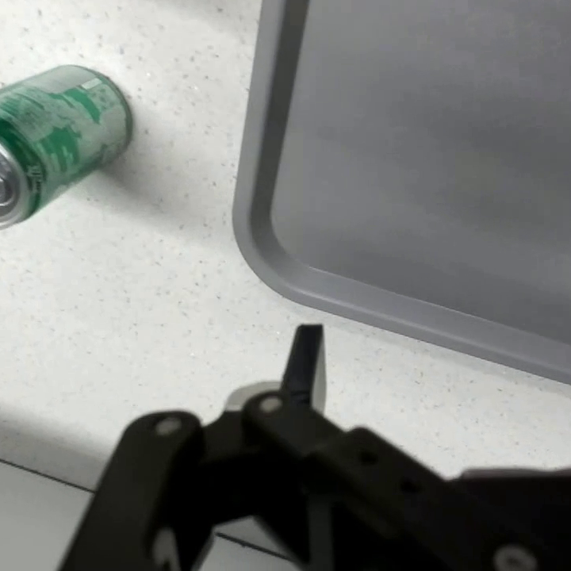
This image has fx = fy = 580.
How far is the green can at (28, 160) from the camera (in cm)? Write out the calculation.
Physical size ~ 5.8 cm
Endpoints: (2, 88), (45, 204)
Size in pixels = sqrt((45 - 2)**2 + (204 - 88)**2) = 124 px
Distance = focal length * physical size / size in pixels = 580 * 5.8 / 124 = 27.1 cm
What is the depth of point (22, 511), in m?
0.522
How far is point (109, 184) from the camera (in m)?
0.373
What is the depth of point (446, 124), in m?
0.319
